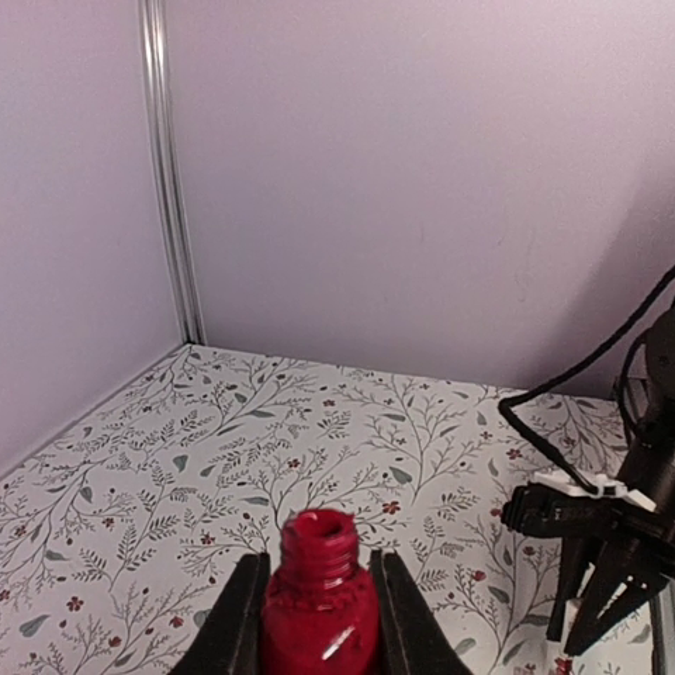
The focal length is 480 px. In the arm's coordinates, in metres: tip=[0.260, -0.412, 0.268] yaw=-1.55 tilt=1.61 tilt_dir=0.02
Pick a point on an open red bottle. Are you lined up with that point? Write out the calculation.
Open red bottle: pixel (319, 603)
Where the gripper would land if lowered vertically: below the image
Error right in the image: about 0.002 m
Error up in the image: about -0.022 m (measured in the arm's xy plane; from this camera angle, the point appears above the landing spot)
Image right, in the arm's axes = (cos(yaw), sin(yaw)) = (cos(-1.55), sin(-1.55)) = (0.021, -1.000)
Image up, in the arm's axes = (-sin(yaw), cos(yaw)) = (1.000, 0.021)
Move = error right * image right + error up * image up = 0.002 * (0.021, -1.000) + (-0.022) * (1.000, 0.021) = (-0.022, -0.002) m
Goal = tip + move = (0.260, -0.412) + (-0.022, -0.002) = (0.238, -0.414) m
Distance to move = sqrt((-0.022)^2 + (-0.002)^2) = 0.022 m
Lined up (within 0.02 m)? 0.022 >= 0.02, so no
